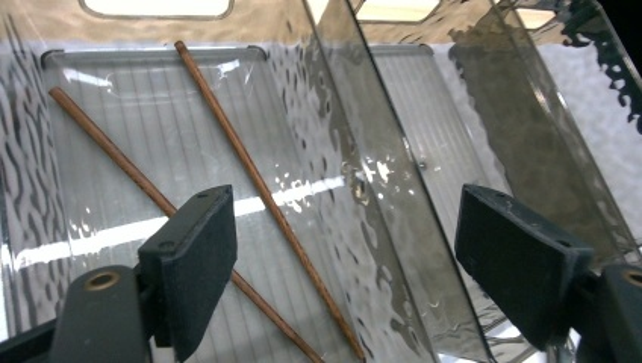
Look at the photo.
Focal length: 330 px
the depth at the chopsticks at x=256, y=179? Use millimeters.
approx. 227 millimeters
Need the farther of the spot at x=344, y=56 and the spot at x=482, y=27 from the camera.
the spot at x=482, y=27
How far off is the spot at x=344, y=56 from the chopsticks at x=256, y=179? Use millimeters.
approx. 104 millimeters
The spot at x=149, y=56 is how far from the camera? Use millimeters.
approx. 229 millimeters
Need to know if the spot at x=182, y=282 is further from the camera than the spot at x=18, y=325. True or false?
false
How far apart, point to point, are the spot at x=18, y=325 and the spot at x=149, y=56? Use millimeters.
approx. 182 millimeters
